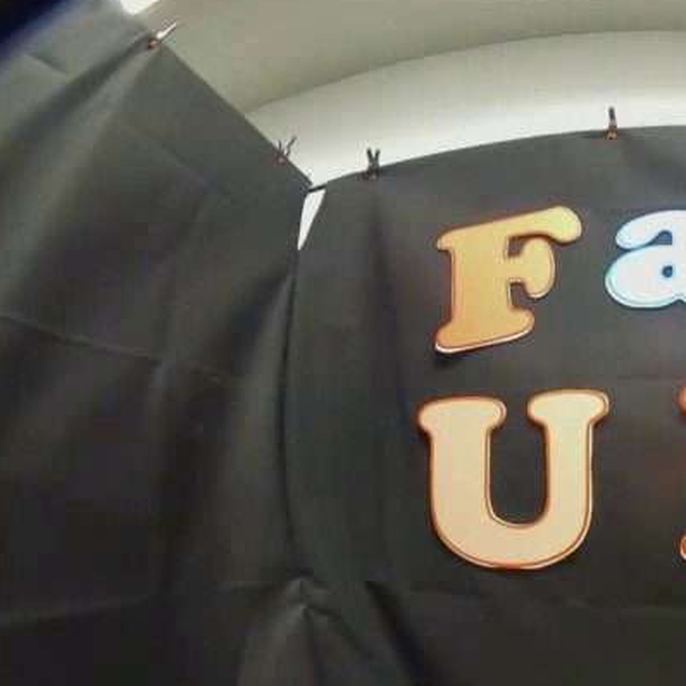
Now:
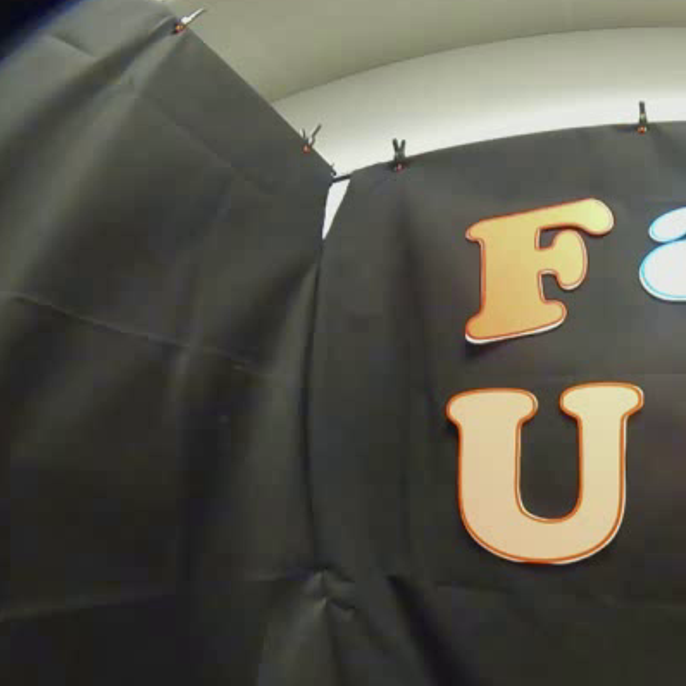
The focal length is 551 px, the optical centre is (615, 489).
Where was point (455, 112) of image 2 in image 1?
[429, 121]
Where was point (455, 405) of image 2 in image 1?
[426, 414]
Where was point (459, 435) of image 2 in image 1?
[430, 443]
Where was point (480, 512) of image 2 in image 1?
[451, 519]
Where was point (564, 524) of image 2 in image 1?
[533, 530]
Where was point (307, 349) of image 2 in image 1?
[283, 359]
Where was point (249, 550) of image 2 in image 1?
[228, 558]
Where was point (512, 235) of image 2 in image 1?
[482, 244]
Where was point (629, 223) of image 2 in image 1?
[597, 230]
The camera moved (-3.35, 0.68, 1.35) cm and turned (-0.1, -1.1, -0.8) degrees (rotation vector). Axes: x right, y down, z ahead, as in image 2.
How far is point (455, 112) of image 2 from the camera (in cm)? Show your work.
Same point in image 1: (429, 121)
Lens distortion: too large to triangulate
Depth ≈ 102.3 cm
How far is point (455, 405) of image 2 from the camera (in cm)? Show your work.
Same point in image 1: (426, 414)
Lens distortion: too large to triangulate
Depth ≈ 88.8 cm
